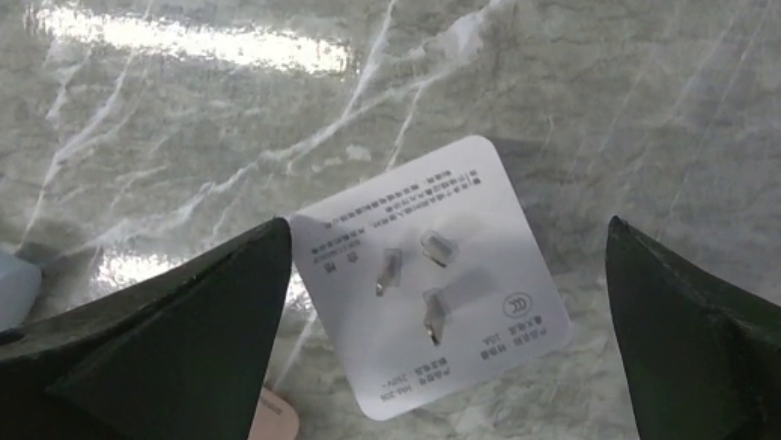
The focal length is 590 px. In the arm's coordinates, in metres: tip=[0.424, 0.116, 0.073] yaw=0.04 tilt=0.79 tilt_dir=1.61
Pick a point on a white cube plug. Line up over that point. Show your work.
White cube plug: pixel (431, 293)
Going straight down, the gripper lands at: (444, 233)
Gap right in the picture ≈ -0.004 m
Gap up in the picture ≈ -0.015 m
Picture right, in the arm's axes = (cos(yaw), sin(yaw)) = (cos(0.04), sin(0.04)) = (0.999, 0.040)
Picture up, in the arm's axes = (-sin(yaw), cos(yaw)) = (-0.040, 0.999)
Move = gap right × picture right + gap up × picture up = -0.004 × (0.999, 0.040) + (-0.015) × (-0.040, 0.999) = (-0.003, -0.015) m
New position = tip + move = (0.424, 0.116) + (-0.003, -0.015) = (0.421, 0.101) m
Length of the move = √((-0.003)² + (-0.015)²) = 0.015 m
Lined up before the move (within 0.02 m)? 0.015 < 0.02, so yes
